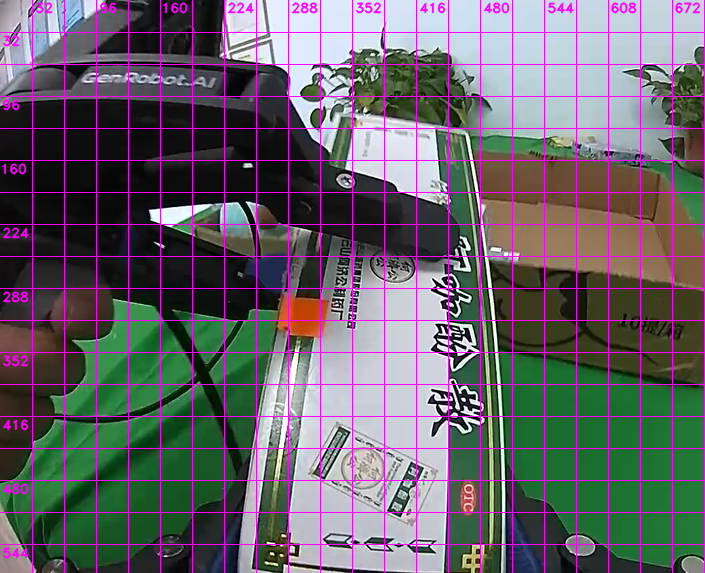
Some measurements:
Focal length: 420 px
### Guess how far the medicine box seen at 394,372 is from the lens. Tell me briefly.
About 4.3 inches.

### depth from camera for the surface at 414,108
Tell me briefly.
About 41.4 inches.

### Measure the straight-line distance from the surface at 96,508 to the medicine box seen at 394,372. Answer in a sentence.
I'd say 8.7 inches.

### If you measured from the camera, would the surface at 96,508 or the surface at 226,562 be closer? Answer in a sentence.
That would be the surface at 226,562.

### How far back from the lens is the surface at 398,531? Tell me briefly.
Estimated at 3.3 inches.

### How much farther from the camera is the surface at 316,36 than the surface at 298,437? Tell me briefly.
50.6 inches, approximately.

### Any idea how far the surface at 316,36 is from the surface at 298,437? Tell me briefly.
Around 64.2 inches.

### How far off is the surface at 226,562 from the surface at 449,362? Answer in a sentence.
That's roughly 3.1 inches.

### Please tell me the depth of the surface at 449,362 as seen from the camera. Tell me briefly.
Maybe 4.4 inches.

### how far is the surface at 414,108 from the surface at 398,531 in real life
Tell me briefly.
Estimated: 44.1 inches.

